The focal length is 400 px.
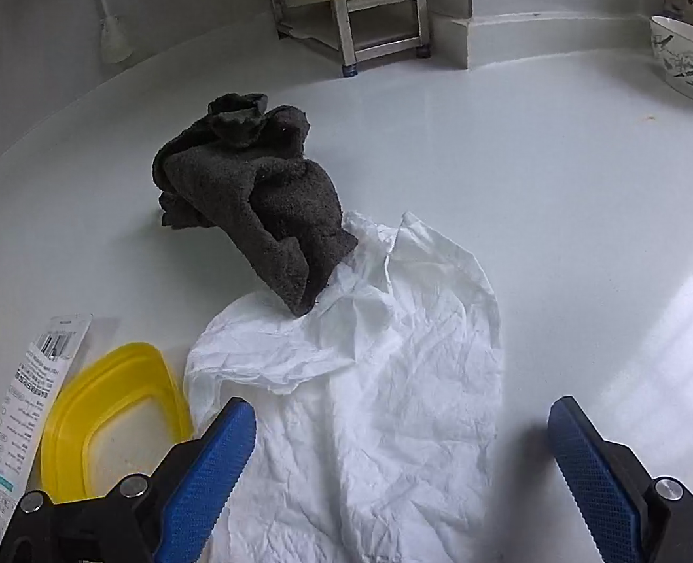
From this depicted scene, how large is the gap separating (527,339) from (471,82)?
0.219 meters

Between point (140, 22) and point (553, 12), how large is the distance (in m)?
0.440

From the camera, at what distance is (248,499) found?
111mm

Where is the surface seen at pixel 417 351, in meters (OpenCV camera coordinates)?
(0.024, 0.024, 0.133)

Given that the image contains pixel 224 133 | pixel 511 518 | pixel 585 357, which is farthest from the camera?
pixel 224 133

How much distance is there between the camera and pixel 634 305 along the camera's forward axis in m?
0.126

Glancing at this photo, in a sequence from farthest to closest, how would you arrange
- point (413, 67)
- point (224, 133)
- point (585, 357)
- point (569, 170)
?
point (413, 67), point (569, 170), point (224, 133), point (585, 357)

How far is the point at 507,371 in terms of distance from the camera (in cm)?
12.2

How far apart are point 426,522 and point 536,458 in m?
0.038

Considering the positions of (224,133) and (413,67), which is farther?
(413,67)

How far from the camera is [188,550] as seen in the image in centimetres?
6.7

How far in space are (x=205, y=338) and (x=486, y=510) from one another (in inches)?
4.19

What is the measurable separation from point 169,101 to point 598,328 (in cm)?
41.8

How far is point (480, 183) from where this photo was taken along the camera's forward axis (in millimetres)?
185

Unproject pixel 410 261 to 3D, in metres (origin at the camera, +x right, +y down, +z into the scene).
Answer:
(0.024, -0.007, 0.148)

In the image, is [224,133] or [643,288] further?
[224,133]

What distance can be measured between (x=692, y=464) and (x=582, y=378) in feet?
0.172

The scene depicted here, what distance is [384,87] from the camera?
0.273 metres

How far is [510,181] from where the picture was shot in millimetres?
182

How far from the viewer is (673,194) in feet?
0.526

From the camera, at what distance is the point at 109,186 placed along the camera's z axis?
264mm

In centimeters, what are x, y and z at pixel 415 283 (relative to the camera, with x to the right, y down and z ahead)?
(2.5, 0.1, 14.6)

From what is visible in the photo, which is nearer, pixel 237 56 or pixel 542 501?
pixel 542 501
